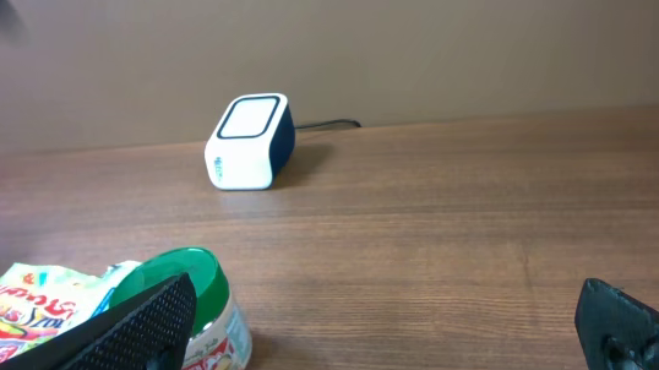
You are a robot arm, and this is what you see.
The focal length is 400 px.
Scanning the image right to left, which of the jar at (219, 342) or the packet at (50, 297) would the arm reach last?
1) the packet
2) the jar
1)
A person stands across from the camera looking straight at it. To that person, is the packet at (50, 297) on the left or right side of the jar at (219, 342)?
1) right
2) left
1)
